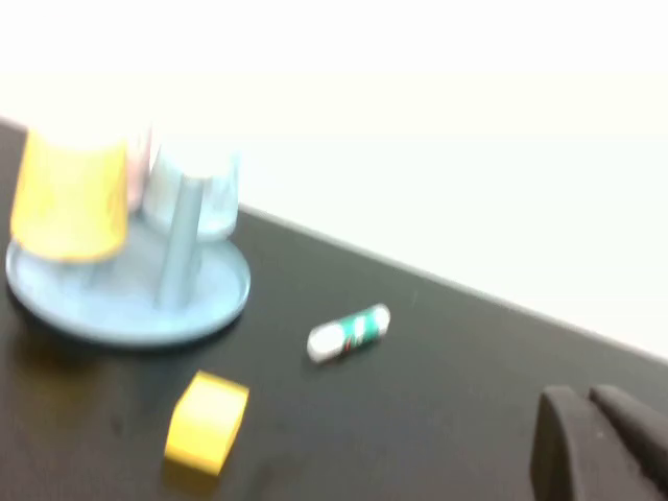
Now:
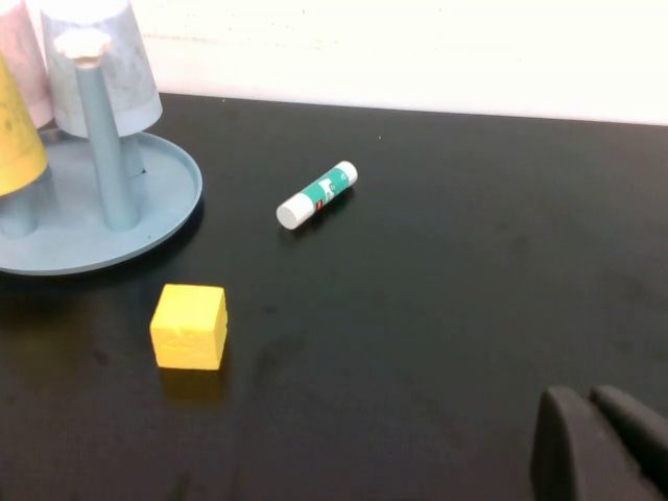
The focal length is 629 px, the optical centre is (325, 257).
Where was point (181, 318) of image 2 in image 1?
[204, 410]
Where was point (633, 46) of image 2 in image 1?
[661, 283]
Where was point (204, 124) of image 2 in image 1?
[262, 239]
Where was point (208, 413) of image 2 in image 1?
out of view
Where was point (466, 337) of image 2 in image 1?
out of view
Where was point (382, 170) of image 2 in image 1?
[410, 327]
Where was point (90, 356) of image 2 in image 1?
[106, 423]
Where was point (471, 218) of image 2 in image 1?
[482, 396]
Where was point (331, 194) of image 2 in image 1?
[360, 338]
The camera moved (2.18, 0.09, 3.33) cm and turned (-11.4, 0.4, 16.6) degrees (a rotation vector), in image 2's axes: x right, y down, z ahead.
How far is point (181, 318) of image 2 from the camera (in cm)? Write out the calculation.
Same point in image 1: (204, 410)
Lens distortion: small
Corrected for the turn = (204, 410) rotated by (11.4, -0.4, -16.6) degrees = (233, 311)
Disparity in x = 233 - 181 = 52 px
Pixels from centre = 233 - 325 = -92 px
Depth = (focal length × move right - pixels from centre × move ahead) / disparity = (629 × 2.18 - (-92) × 3.33) / 52 = (1371.22 - (-306.36)) / 52 = 1677.58 / 52 = 32.3 cm
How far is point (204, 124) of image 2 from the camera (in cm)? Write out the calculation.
Same point in image 1: (262, 239)
Lens distortion: small
Corrected for the turn = (262, 239) rotated by (11.4, -0.4, -16.6) degrees = (235, 133)
Disparity in x = 235 - 204 = 31 px
Pixels from centre = 235 - 325 = -90 px
Depth = (focal length × move right - pixels from centre × move ahead) / disparity = (629 × 2.18 - (-90) × 3.33) / 31 = (1371.22 - (-299.7)) / 31 = 1670.92 / 31 = 53.9 cm
